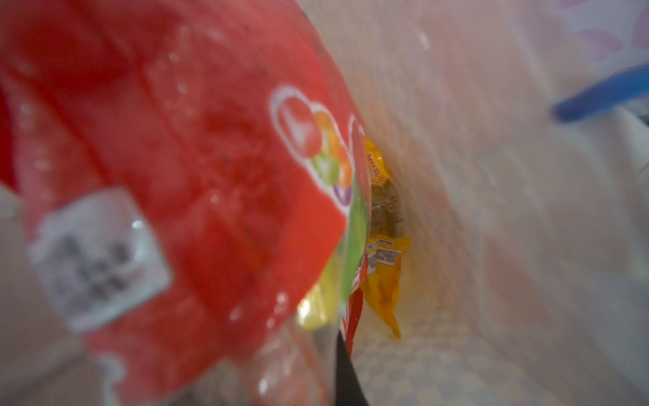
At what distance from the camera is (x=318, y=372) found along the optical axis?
0.062m

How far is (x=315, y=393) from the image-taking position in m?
0.059

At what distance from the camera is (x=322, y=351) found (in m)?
0.065

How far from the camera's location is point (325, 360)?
65mm
